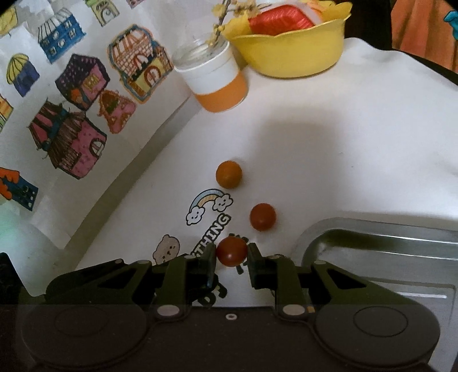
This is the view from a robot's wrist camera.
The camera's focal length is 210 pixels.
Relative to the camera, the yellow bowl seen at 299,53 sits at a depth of 22.2cm.
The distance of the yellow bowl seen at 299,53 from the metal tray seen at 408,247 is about 25.4cm.
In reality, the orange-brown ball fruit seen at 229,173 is 2.8cm wide.
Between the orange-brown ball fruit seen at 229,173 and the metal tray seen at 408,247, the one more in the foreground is the metal tray.
